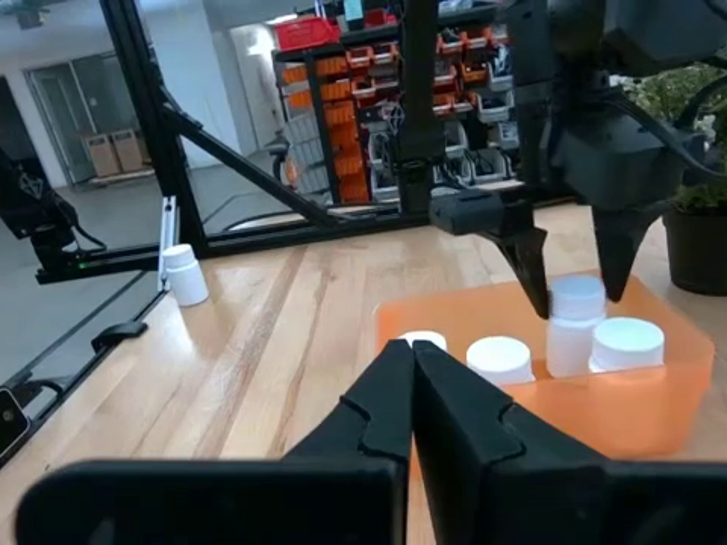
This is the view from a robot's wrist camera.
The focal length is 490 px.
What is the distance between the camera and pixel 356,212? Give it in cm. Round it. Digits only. 79
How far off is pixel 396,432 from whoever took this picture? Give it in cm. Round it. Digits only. 6
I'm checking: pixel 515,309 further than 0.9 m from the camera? nope
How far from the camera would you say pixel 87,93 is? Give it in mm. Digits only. 4163
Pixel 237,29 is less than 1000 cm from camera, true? yep
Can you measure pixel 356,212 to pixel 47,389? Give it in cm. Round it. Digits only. 49
